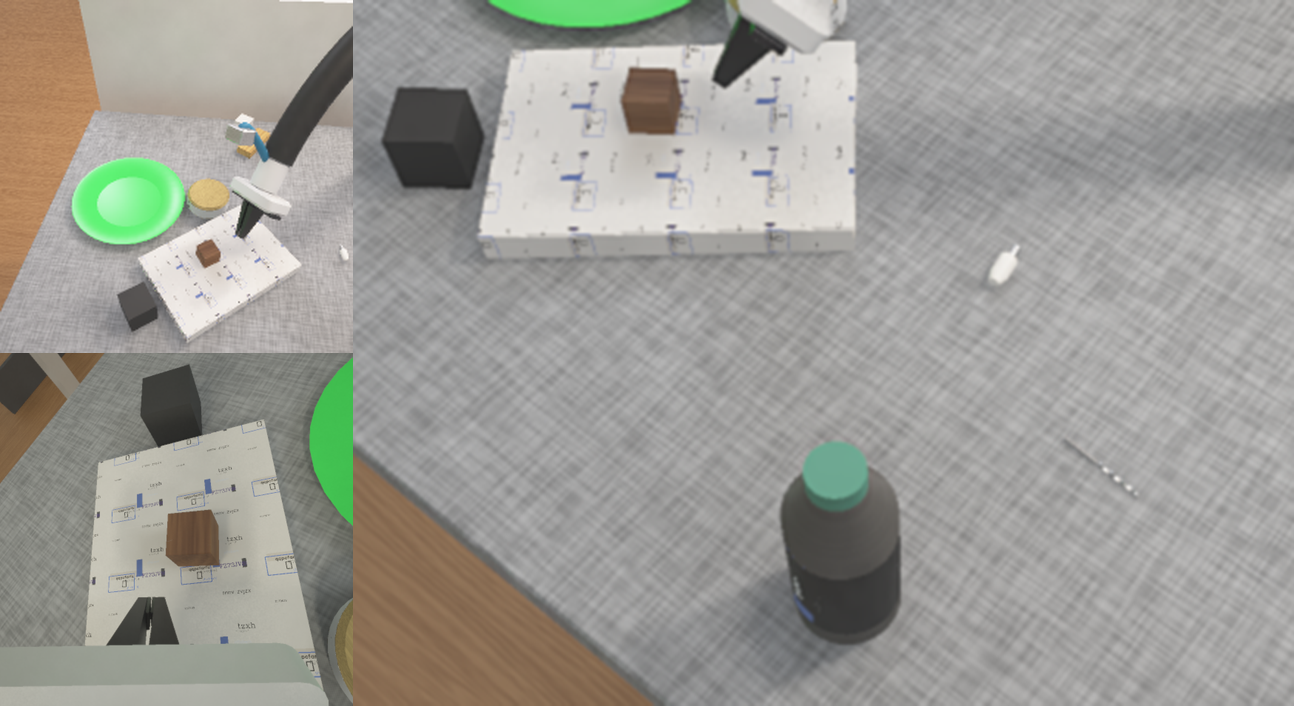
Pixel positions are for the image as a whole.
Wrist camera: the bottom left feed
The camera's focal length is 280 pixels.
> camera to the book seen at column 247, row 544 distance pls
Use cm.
20.9
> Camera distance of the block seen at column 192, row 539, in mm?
190
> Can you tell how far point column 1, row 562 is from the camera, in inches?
12.1
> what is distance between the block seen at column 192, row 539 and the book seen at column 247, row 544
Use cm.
4.6
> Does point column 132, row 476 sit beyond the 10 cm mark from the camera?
yep
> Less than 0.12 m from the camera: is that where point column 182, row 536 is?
nope
